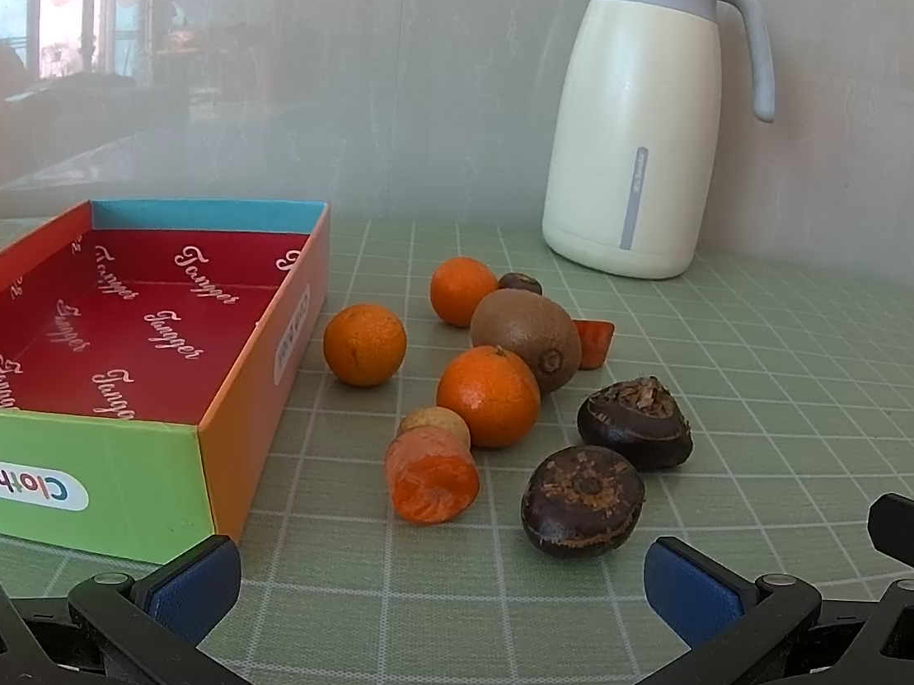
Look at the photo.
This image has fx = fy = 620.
In the real world, how wide is the dark brown fruit at pixel (584, 494)?
Answer:
4 cm
Is the dark brown fruit at pixel (584, 494) nearer the camera than the box, or is it the reverse?
Answer:
the dark brown fruit
